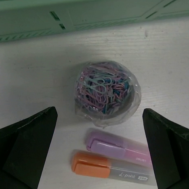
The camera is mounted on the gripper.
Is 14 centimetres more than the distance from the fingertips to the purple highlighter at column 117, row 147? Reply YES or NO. YES
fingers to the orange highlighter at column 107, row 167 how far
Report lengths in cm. approximately 8.2 centimetres
